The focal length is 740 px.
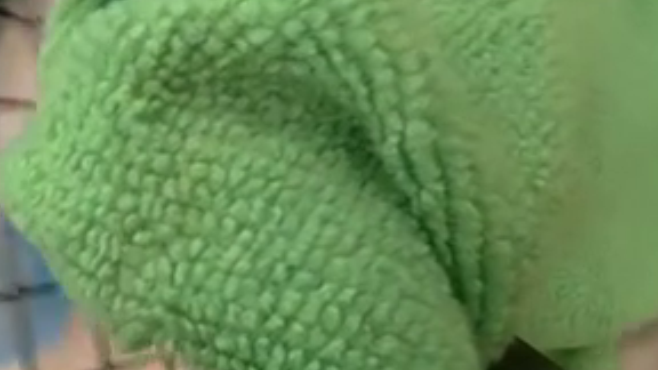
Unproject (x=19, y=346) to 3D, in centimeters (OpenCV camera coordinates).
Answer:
(-12.2, 6.4, 29.0)

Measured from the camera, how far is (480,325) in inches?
3.30

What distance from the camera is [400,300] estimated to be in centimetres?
7.3

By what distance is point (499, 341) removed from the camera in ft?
0.27

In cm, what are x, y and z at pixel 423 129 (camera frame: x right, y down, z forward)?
(1.0, -0.6, 7.8)

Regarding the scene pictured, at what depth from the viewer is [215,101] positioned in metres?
0.08

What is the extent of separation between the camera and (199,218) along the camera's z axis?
3.01 inches

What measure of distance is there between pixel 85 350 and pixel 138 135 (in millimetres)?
256

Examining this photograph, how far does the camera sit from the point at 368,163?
8.0cm

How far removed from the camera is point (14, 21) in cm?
32.5

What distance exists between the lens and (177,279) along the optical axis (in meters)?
0.08
